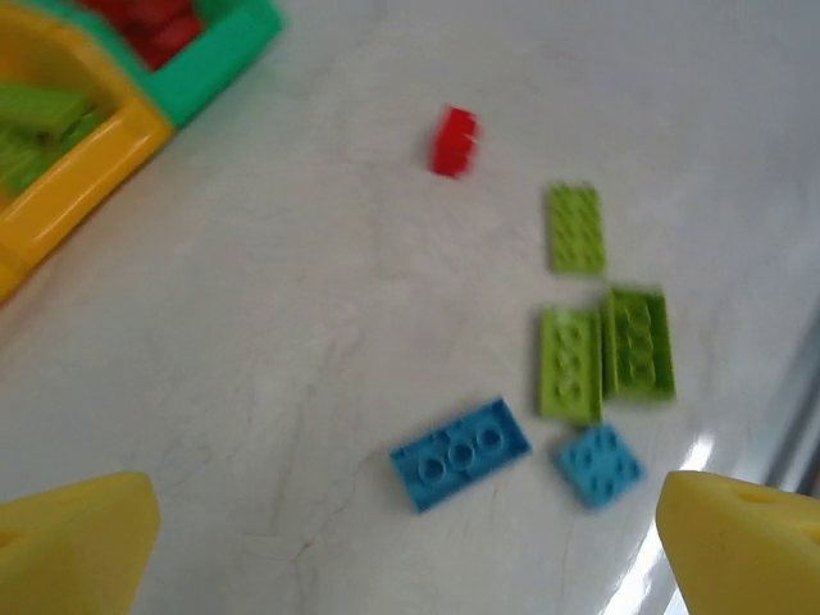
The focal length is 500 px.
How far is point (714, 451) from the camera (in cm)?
26.5
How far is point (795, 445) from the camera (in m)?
0.270
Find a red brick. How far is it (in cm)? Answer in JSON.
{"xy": [451, 140], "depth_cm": 31.3}
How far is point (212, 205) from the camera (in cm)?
32.8
